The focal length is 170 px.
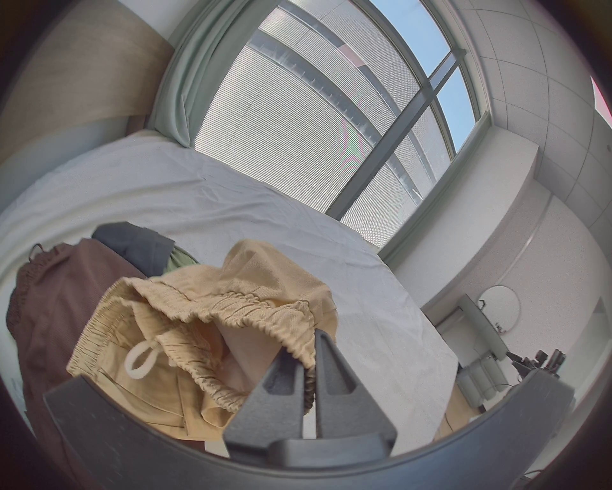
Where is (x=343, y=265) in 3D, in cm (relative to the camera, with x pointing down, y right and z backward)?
(9.1, 18.1, -76.9)

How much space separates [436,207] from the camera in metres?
1.697

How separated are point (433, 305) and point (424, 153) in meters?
2.026

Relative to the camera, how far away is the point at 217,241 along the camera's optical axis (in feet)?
1.256

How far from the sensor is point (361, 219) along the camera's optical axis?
1655 millimetres

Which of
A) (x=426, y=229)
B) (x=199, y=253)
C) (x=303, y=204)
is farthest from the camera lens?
(x=426, y=229)

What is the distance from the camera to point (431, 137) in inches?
50.58

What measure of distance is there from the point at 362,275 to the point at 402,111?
156.6 centimetres

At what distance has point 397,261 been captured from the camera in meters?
1.985

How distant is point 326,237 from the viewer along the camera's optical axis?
3.089 feet

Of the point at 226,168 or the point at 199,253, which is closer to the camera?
the point at 199,253

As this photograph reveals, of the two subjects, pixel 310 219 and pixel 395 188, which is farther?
pixel 395 188

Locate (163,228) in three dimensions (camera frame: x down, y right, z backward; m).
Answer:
(-0.037, -0.309, -0.291)

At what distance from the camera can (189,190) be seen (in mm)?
454

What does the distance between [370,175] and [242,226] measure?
4.181 ft

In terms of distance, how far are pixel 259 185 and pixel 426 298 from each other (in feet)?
6.798

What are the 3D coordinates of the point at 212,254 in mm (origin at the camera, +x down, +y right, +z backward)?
(20, -211, -345)

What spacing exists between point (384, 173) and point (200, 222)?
1555mm

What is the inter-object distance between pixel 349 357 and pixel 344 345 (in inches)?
1.35

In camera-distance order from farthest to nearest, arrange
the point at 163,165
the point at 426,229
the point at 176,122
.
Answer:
the point at 426,229 → the point at 176,122 → the point at 163,165

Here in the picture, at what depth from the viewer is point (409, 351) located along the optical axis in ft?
1.633

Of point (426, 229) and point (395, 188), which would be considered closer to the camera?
point (395, 188)
